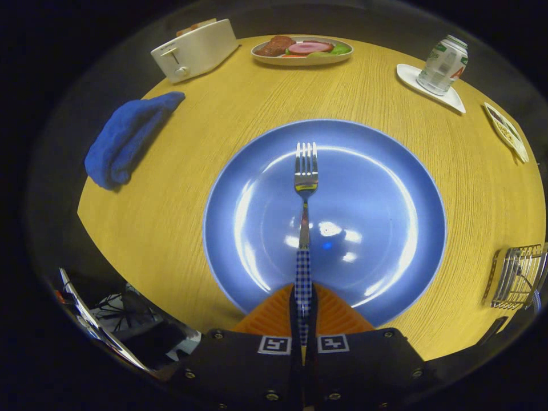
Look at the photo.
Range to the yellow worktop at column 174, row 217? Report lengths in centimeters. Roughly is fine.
Roughly 18 centimeters
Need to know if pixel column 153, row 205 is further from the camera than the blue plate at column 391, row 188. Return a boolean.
True
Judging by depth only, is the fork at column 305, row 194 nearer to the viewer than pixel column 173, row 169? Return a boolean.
True
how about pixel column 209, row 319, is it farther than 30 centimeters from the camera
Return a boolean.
False
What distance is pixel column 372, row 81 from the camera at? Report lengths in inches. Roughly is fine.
Roughly 7 inches
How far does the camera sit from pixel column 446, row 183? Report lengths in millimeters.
Roughly 131 millimeters
